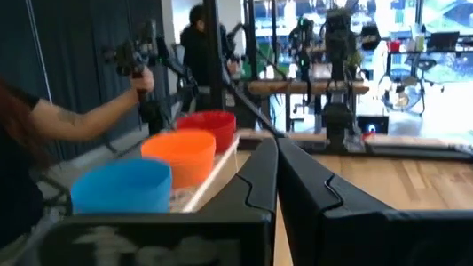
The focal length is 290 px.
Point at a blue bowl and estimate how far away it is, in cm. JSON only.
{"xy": [126, 187], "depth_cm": 41.7}
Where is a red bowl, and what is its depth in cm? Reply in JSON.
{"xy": [213, 120], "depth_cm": 63.8}
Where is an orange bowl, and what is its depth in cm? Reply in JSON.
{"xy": [183, 147], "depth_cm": 52.6}
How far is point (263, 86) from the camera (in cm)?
192.4
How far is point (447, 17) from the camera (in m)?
4.129
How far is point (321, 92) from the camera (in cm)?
180.5
